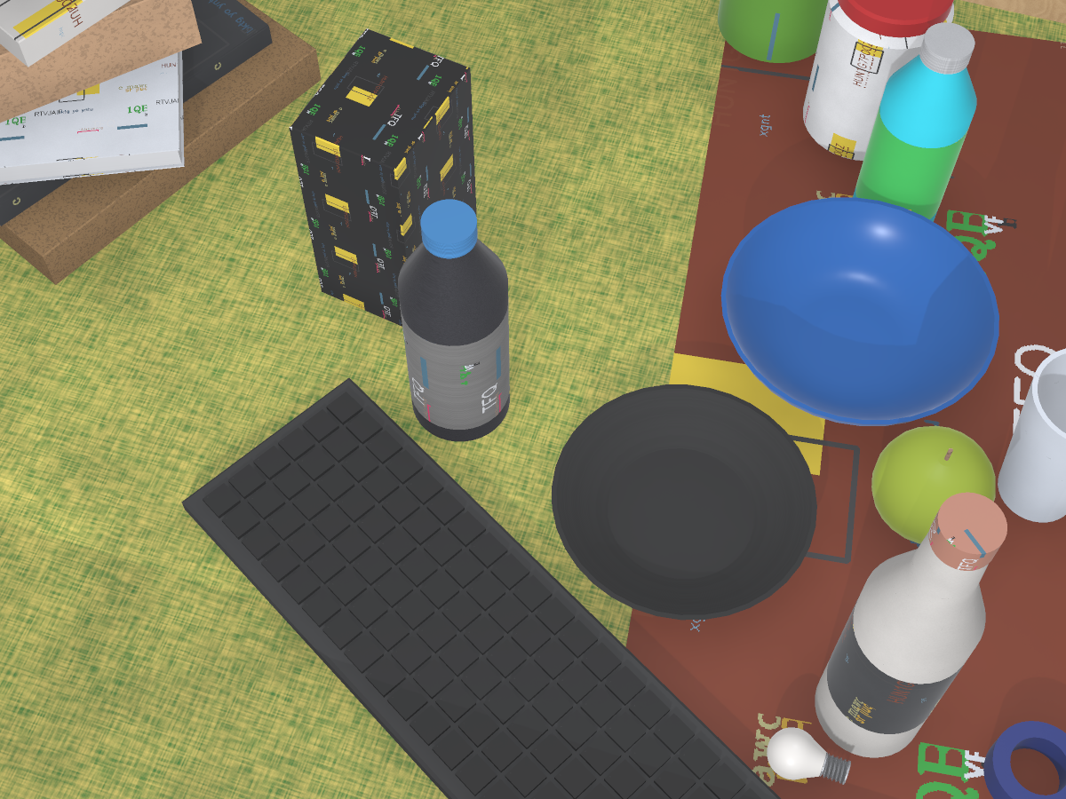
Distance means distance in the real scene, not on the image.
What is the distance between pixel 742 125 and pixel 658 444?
0.276m

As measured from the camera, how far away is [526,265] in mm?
1006

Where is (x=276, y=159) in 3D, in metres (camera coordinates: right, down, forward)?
(-0.181, -0.169, 1.054)

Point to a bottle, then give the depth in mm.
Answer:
(910, 631), 703 mm

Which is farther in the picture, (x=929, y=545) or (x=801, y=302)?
(x=801, y=302)

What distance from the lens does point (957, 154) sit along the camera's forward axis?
95.8cm

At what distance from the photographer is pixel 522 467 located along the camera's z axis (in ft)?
3.038

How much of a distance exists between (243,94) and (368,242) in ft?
0.653

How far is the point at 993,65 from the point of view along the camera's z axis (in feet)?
3.621

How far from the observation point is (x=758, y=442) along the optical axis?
918 millimetres

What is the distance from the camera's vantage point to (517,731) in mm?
820

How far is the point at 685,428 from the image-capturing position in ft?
3.050

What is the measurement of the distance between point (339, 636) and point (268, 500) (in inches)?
3.92

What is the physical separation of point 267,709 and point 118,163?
0.375m

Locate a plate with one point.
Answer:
[684,502]

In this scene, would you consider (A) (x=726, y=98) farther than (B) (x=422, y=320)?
Yes

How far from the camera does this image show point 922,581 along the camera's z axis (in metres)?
0.682

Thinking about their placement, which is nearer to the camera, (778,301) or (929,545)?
(929,545)

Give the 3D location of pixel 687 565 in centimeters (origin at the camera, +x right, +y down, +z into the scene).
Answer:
(9.1, 9.9, 88.7)
